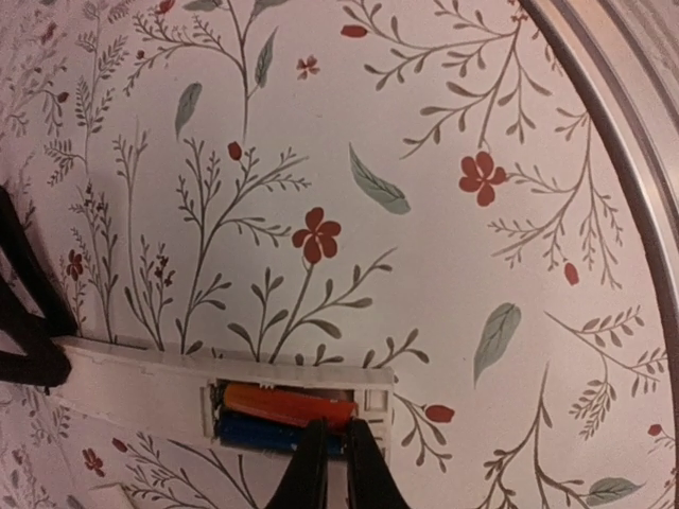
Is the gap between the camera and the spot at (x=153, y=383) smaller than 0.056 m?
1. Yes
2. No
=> 2
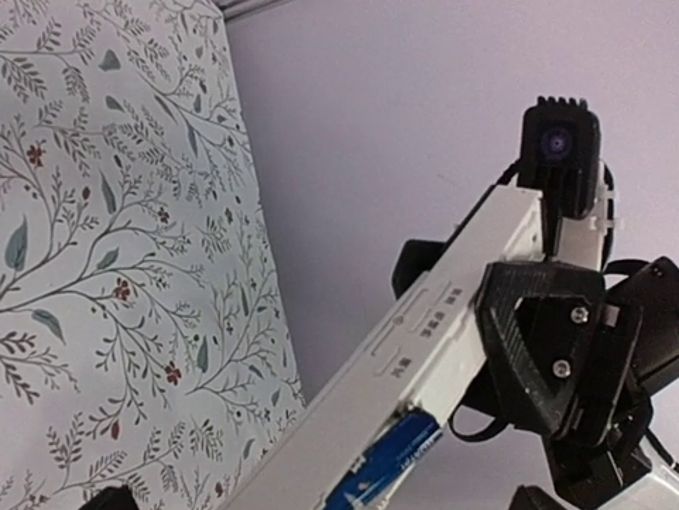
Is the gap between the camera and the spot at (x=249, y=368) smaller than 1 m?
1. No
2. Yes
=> 2
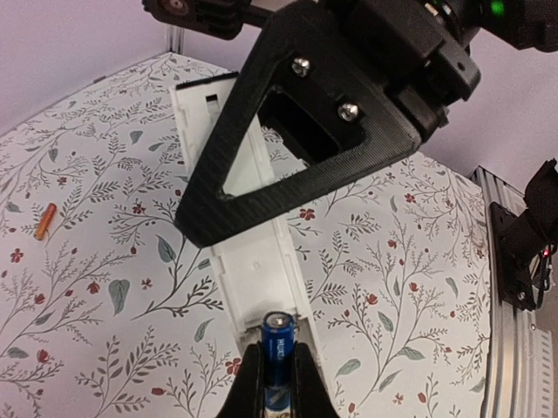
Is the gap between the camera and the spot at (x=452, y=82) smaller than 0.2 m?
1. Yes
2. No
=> 1
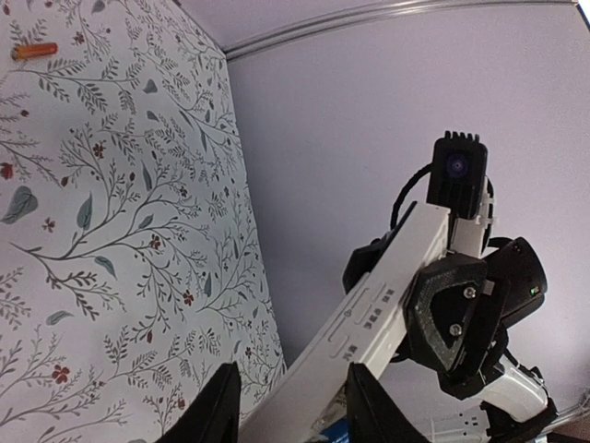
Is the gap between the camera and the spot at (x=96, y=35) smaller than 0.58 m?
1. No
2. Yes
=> 2
